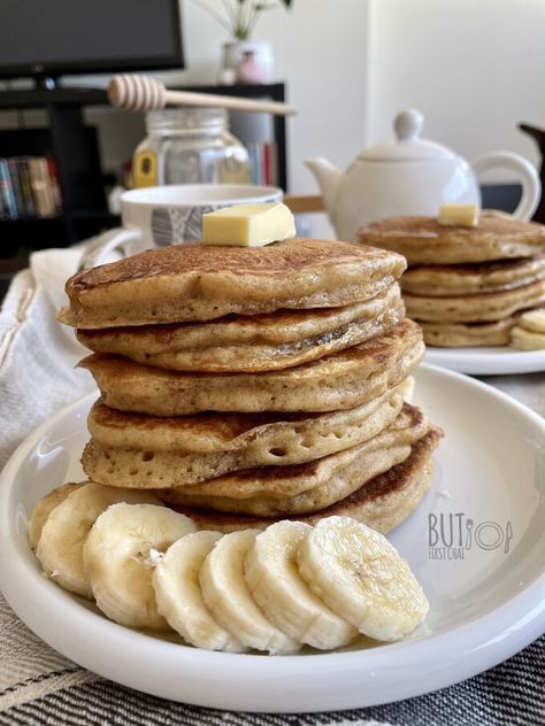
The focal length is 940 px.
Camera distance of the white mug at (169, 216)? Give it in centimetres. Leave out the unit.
48.8
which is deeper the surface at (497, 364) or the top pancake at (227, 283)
surface at (497, 364)
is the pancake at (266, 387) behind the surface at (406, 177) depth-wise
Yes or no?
no
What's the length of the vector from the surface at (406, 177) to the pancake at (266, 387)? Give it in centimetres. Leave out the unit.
33.8
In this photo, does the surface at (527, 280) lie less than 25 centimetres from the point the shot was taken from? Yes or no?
no
